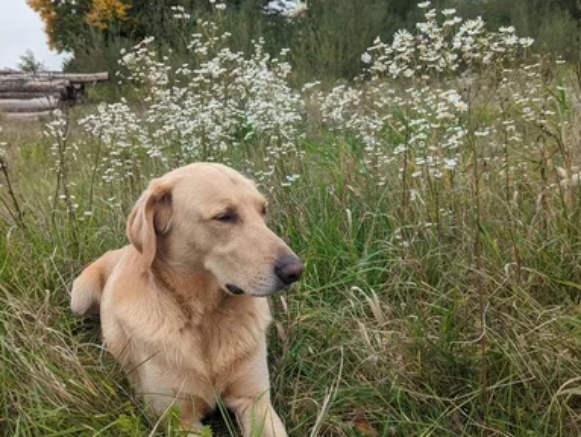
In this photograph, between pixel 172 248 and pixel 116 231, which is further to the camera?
pixel 116 231

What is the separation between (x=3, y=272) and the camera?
2.69 m

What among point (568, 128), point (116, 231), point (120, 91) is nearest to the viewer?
point (568, 128)

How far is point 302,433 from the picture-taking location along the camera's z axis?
2.15m

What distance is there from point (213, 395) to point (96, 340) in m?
0.81

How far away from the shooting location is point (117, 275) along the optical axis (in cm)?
234

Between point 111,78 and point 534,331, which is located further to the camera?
point 111,78

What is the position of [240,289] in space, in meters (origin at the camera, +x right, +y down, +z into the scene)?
(-0.18, 0.25, 2.05)

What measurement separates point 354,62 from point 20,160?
20.8ft

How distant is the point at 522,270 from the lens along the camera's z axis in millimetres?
2280

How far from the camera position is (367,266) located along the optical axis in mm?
2791

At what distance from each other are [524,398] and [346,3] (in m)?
11.9

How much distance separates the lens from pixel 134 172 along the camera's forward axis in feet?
11.9

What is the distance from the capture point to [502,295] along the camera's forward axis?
225 cm

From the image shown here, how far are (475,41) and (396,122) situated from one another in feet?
4.44

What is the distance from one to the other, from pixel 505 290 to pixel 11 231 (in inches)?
90.8

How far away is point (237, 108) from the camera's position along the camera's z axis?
390 cm

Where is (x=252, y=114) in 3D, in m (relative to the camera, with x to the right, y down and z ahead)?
(-0.23, -0.63, 3.50)

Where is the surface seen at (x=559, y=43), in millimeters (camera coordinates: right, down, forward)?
(5176, -3379, 11290)

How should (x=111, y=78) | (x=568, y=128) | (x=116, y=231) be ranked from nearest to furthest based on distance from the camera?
1. (x=568, y=128)
2. (x=116, y=231)
3. (x=111, y=78)

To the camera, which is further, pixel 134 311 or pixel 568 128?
pixel 568 128

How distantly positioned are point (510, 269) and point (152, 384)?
141cm

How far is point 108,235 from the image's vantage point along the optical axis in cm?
322
